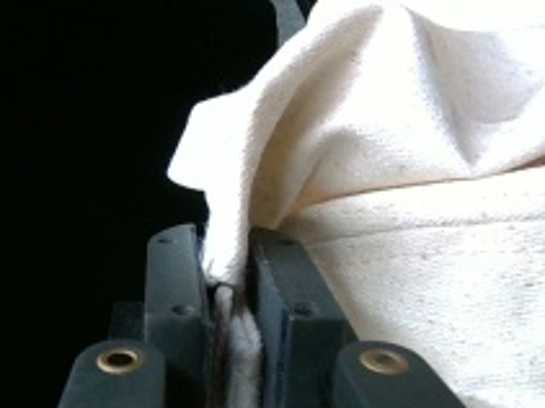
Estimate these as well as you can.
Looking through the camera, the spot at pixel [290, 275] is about 3.5 inches away.
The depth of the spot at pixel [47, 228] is 44.5 inches.
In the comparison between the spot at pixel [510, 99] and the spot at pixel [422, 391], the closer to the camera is the spot at pixel [422, 391].
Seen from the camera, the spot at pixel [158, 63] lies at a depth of 52.6 inches.
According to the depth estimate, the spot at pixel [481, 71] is 6.2 inches from the camera.
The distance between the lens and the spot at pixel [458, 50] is 6.2 inches.
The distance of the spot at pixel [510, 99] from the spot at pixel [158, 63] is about 49.8 inches.
